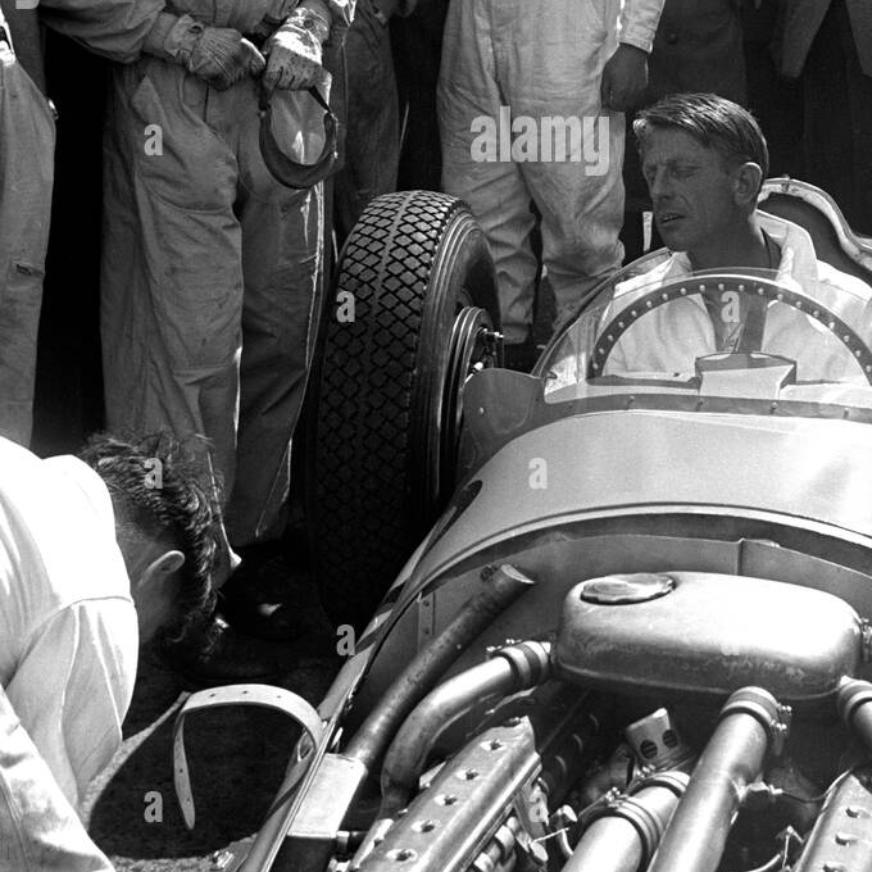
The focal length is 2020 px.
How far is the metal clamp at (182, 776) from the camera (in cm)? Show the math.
Edge pixels: (175, 798), (316, 710)
Actual size ≈ 25.1 cm
Apparent size = √((316 − 175)² + (798 − 710)²) = 166 px
Distance = focal length × actual size ÷ apparent size = 2020 × 25.1 ÷ 166 = 305.4 cm
